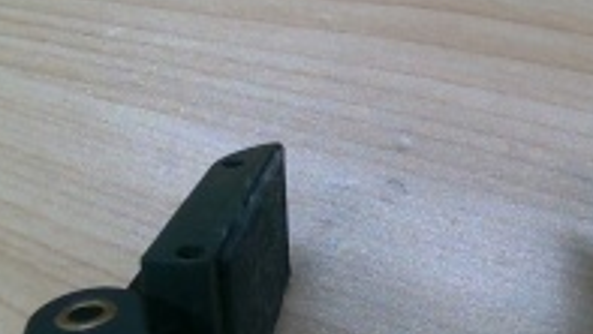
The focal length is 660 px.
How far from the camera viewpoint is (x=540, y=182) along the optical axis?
0.110m

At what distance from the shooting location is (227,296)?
0.068 metres

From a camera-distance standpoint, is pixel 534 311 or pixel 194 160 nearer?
pixel 534 311

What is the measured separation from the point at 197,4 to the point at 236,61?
0.060ft

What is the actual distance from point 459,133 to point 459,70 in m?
0.015

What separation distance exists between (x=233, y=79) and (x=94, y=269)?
43mm

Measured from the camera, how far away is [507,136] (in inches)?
4.57

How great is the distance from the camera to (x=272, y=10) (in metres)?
0.138

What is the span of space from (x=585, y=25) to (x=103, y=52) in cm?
9.7

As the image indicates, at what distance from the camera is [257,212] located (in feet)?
0.257

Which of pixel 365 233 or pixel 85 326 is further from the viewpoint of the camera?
pixel 365 233

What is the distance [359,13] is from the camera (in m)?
0.135

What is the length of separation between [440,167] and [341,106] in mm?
23

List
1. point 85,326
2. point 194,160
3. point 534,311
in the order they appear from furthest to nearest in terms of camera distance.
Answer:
point 194,160 > point 534,311 > point 85,326

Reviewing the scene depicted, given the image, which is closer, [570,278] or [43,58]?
[570,278]

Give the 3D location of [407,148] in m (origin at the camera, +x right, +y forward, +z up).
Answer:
(0.020, 0.117, 0.003)

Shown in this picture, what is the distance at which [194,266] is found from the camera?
6.5 cm

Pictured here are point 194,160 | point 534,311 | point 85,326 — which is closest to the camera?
point 85,326

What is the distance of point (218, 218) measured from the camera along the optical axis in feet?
0.239

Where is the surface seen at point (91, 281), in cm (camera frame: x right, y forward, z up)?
(-3.3, 11.3, -1.9)

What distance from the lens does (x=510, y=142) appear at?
0.115m

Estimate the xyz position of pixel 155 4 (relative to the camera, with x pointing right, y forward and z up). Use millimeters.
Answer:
(-29, 143, 34)
